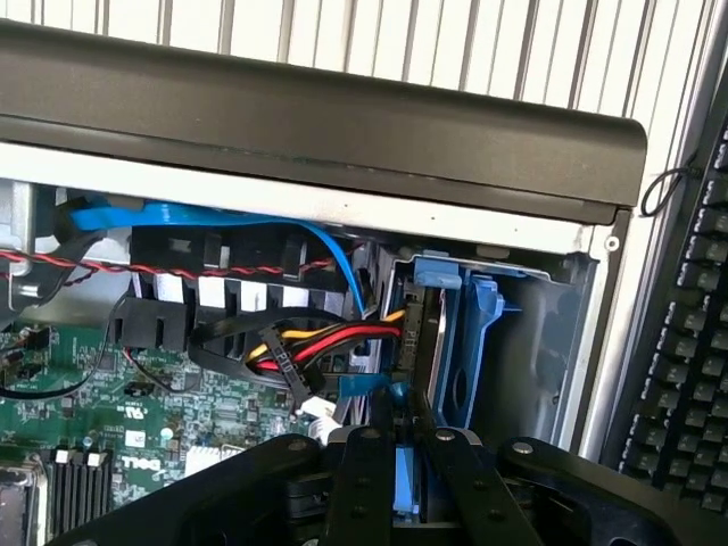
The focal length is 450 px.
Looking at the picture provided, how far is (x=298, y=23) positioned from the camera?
0.981 ft

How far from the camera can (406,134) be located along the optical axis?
0.461 feet

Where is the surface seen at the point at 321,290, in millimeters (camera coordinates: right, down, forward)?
(-20, 6, 217)

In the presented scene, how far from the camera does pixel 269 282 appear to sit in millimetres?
214

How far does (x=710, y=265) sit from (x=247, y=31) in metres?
0.350

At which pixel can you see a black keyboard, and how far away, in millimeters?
[695, 340], 301 millimeters

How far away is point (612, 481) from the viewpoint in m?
0.089

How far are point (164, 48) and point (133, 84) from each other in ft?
0.054

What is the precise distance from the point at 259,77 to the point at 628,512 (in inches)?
5.70

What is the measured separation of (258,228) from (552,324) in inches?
5.40

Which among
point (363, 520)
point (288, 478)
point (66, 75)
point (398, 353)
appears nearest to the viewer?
point (363, 520)

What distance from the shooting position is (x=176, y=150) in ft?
0.459

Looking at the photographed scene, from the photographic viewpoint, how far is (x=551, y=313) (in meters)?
0.189

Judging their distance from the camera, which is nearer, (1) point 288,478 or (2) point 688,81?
(1) point 288,478

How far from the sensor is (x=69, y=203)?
0.170 m

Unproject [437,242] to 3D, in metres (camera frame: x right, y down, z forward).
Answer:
(0.027, -0.013, 0.166)

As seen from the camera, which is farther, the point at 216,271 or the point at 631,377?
the point at 631,377

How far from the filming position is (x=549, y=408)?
17.8 cm
